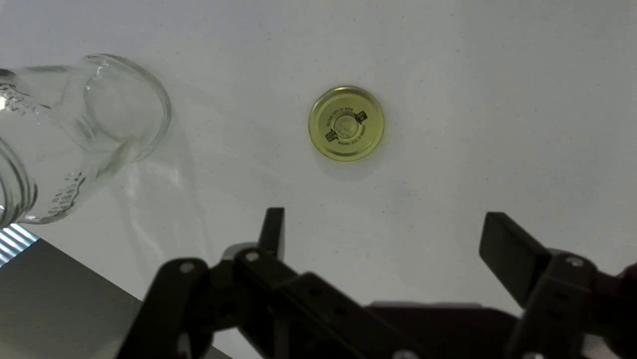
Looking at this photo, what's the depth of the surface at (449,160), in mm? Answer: about 332 mm
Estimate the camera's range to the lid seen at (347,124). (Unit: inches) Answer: about 12.3 in
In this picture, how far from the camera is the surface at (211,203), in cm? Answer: about 36.1 cm
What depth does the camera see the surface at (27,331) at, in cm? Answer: about 71.4 cm
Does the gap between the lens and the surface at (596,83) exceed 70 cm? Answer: no
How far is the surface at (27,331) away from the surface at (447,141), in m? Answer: about 0.851 m
